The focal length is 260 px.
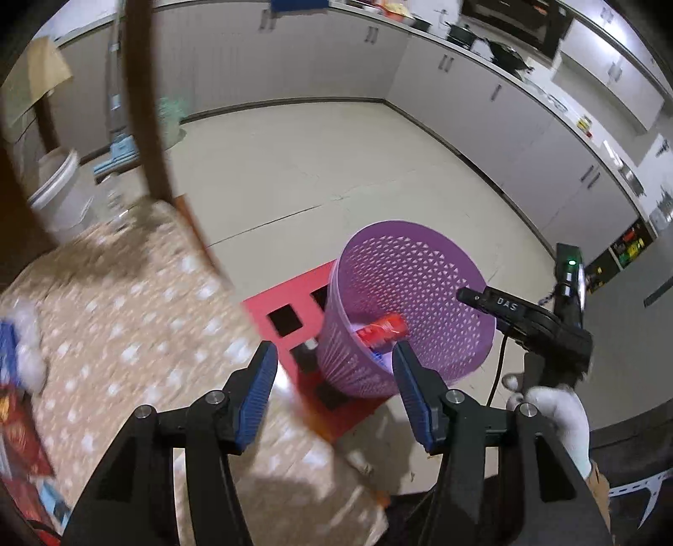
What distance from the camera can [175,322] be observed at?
17.6 cm

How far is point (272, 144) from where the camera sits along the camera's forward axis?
106.8 centimetres

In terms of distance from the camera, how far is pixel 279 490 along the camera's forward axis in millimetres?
129

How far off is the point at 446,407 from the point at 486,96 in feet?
6.072

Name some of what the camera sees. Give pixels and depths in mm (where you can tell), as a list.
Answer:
- red perforated stool (290,311): 486 mm
- purple mesh basket (404,294)
- dark chair post (143,105)
- red packet (383,330)
- white bucket (59,185)
- floral cloth (126,336): 158 mm

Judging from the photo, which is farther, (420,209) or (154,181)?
(420,209)

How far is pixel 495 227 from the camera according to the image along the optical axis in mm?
1189

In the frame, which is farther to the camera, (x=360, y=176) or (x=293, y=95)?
(x=293, y=95)

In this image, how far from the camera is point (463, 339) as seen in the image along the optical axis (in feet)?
0.895

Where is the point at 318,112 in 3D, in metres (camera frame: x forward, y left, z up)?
(1.378, 0.105, 1.048)

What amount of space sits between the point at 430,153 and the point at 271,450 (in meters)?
1.716

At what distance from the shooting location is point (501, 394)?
676 millimetres

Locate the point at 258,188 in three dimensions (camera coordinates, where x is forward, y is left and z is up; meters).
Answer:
(0.893, 0.285, 0.339)

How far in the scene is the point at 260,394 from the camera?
0.285 ft

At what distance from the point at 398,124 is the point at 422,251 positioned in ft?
5.513

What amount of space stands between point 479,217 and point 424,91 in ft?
3.593

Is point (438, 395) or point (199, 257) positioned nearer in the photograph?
point (438, 395)

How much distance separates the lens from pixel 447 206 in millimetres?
1146
